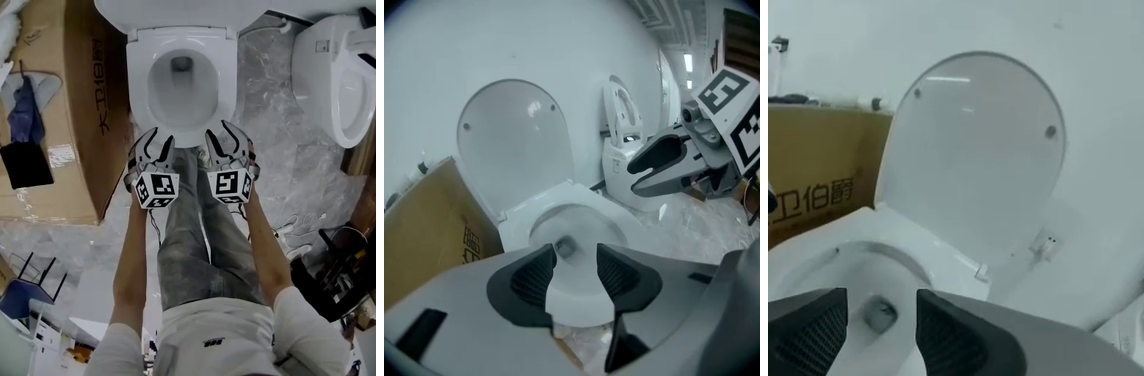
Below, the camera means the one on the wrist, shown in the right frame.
Which lies at a shorter distance from the camera: the spot at 814,134 or the spot at 933,329? Tell me briefly. That's the spot at 933,329.
Find which of the spot at 947,237 and the spot at 873,36 lies farther from the camera. Tell me briefly. The spot at 873,36.
For this image, determine the depth of the spot at 785,225. Tell me briefly. The camera is 11.8 inches from the spot at 785,225.
Distance from the spot at 1041,273 to the spot at 947,237? Tell me briefly. Around 16.3 inches, point to point.
closer one? the spot at 1041,273 / the spot at 852,175
Tell me briefly. The spot at 852,175, by the look of it.
Estimate the distance that separates the spot at 814,134 and the spot at 785,225. Tell me briefly. 9.4 inches
